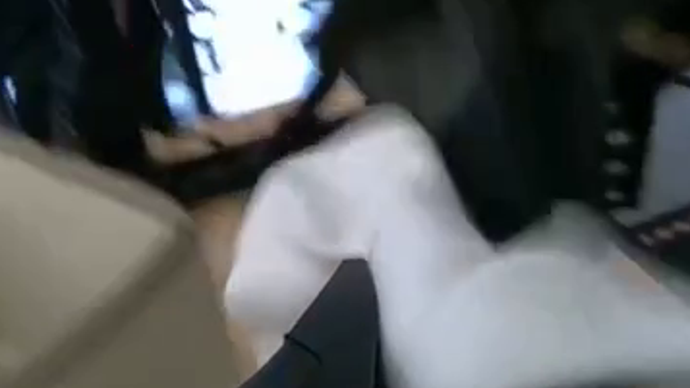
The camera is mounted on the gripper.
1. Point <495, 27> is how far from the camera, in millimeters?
Close to 127 millimeters.
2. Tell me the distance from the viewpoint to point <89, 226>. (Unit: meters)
It's about 0.292 meters away.
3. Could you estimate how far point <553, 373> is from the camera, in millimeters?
Somewhere near 71 millimeters.
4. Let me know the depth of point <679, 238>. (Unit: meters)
Estimated at 1.616 meters.
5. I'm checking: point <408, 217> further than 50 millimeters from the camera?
yes
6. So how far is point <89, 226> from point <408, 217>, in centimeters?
My estimate is 22.9 centimeters.
